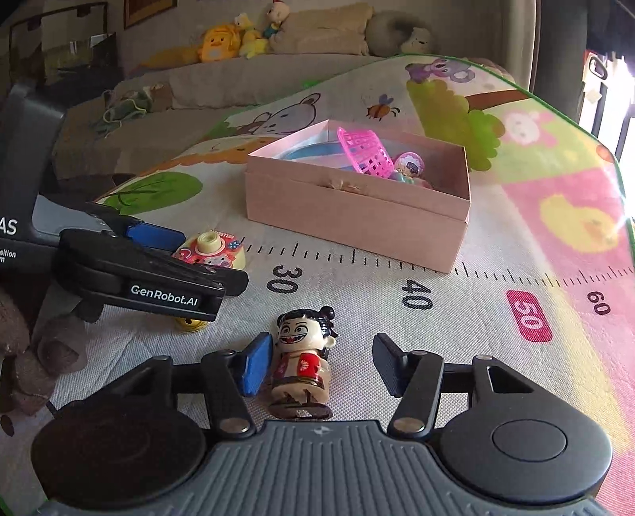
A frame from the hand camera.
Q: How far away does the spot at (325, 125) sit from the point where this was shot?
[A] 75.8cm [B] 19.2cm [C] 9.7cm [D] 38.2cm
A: [D] 38.2cm
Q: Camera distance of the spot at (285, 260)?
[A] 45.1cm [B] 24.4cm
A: [B] 24.4cm
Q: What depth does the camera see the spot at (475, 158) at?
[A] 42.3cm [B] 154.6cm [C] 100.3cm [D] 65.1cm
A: [A] 42.3cm
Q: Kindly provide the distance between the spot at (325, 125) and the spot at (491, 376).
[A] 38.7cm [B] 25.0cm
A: [A] 38.7cm
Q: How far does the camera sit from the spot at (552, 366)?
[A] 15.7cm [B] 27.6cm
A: [A] 15.7cm
